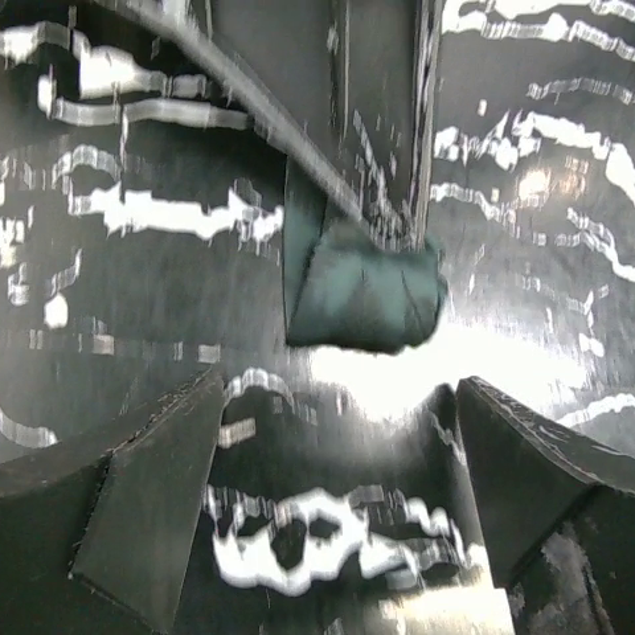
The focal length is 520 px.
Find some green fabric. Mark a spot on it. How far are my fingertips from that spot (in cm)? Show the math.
Where the fingertips would meet: at (338, 389), depth ≈ 14.9 cm
Green fabric: at (361, 296), depth ≈ 15.3 cm
Ahead = object depth - fingertip depth = 15.3 - 14.9 = 0.4 cm
Right of the fingertips ≈ 0.7 cm
Down from the fingertips ≈ -2.7 cm
Total distance = sqrt(ahead^2 + right^2 + down^2) = sqrt(0.4^2 + 0.7^2 + (-2.7)^2) = 2.8 cm
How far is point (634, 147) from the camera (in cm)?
17.8
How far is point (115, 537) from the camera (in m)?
0.081
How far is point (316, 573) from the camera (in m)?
0.148
